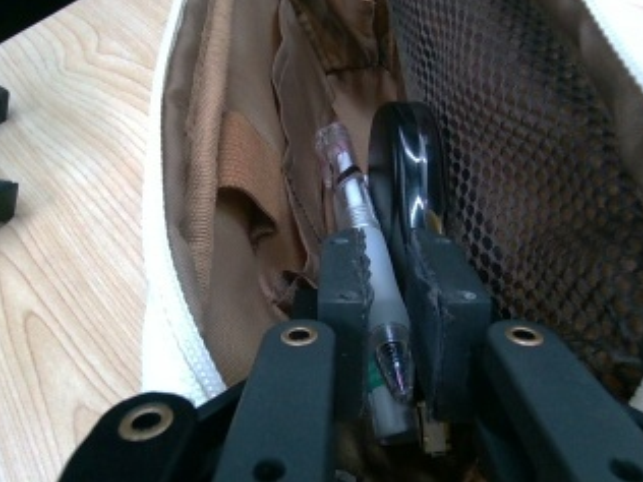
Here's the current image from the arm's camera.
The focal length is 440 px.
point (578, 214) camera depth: 3.5in
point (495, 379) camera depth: 2.5in
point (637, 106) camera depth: 2.3in
